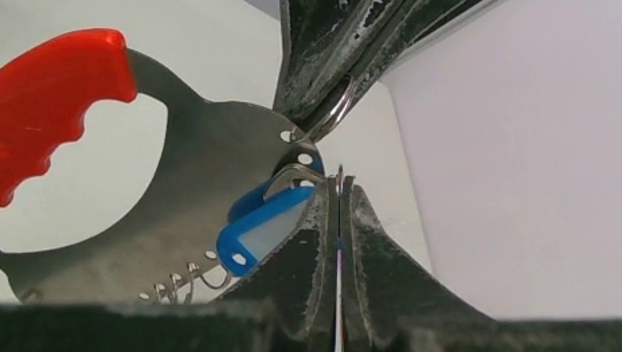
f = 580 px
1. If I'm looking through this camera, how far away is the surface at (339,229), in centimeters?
11.0 cm
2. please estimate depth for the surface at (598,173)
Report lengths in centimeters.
75.8 cm
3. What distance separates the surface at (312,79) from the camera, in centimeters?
15.4 cm
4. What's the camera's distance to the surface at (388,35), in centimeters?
15.6 cm
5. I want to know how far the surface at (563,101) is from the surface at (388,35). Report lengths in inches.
29.4 in
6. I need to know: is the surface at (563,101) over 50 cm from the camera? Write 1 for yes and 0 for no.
1
